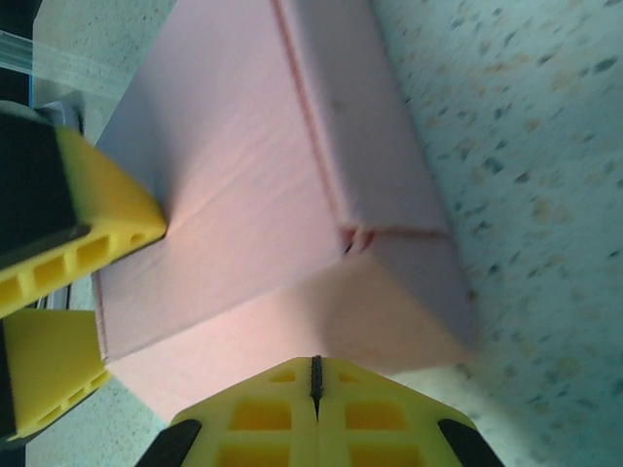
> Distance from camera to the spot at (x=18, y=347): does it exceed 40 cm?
Nope
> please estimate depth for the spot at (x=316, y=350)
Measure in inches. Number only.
3.7
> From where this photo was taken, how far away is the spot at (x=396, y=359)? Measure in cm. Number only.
9.4
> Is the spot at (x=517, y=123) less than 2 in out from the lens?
Nope
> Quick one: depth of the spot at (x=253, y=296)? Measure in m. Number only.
0.090
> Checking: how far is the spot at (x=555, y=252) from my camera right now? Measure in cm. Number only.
8.3
